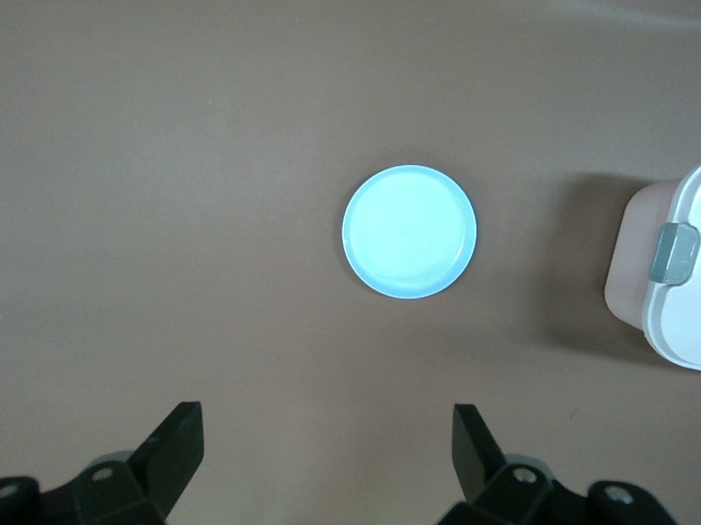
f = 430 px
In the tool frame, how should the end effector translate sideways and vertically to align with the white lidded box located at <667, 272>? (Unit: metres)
right 0.34 m and up 0.03 m

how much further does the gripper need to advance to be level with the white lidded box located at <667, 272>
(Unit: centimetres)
29 cm

